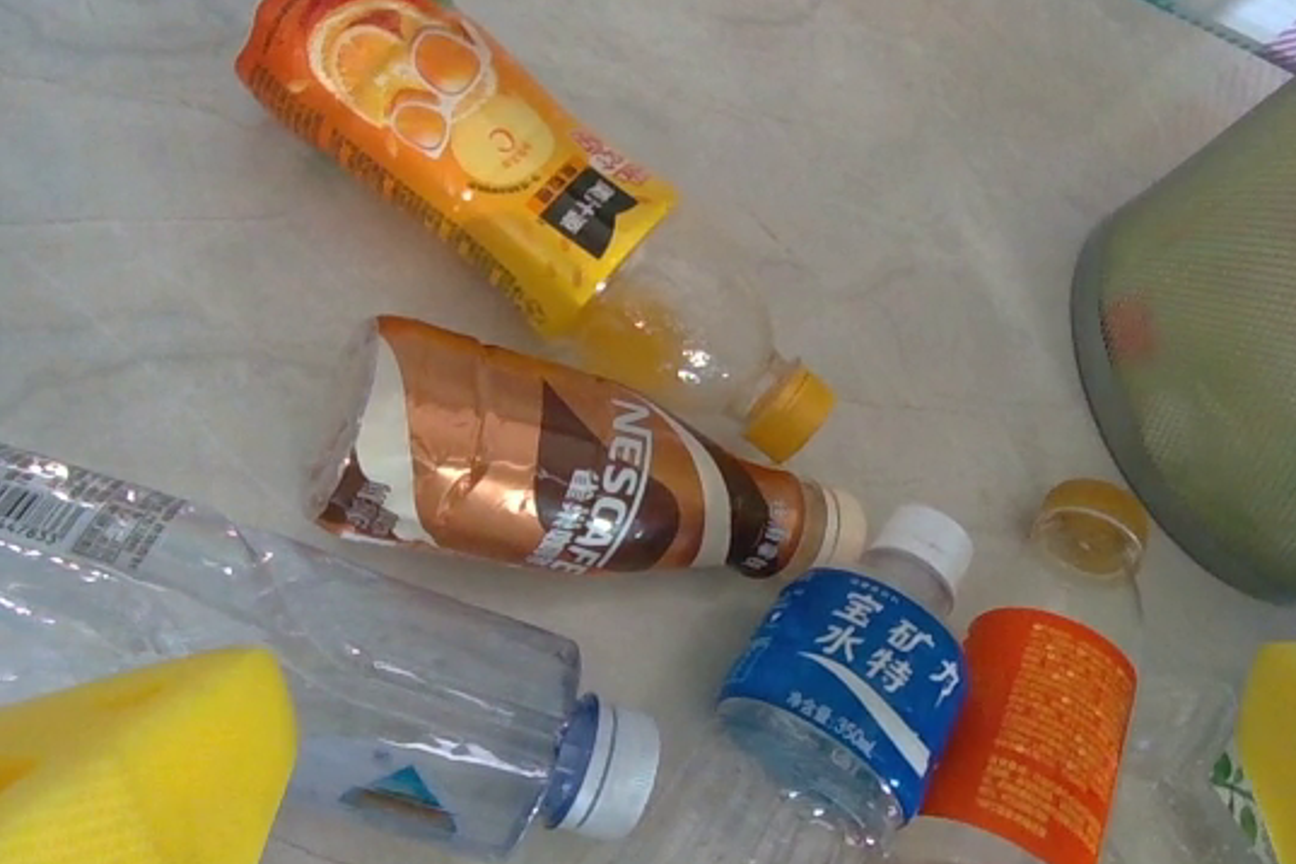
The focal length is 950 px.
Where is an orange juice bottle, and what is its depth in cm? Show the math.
Position in the image: (360, 56)
Opposite edges: (486, 274), (603, 142)
Apparent size = sqrt((603 - 486)^2 + (274 - 142)^2) = 176 px
True size ≈ 5.3 cm
Distance = focal length * true size / apparent size = 950 * 5.3 / 176 = 28.6 cm
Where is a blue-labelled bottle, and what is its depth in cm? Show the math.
Position in the image: (836, 708)
Opposite edges: (724, 686), (916, 807)
Apparent size = sqrt((916 - 724)^2 + (807 - 686)^2) = 227 px
True size ≈ 6.0 cm
Distance = focal length * true size / apparent size = 950 * 6.0 / 227 = 25.1 cm
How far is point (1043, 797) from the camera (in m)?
0.261
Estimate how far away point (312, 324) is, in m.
0.284
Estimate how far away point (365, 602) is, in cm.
21.9
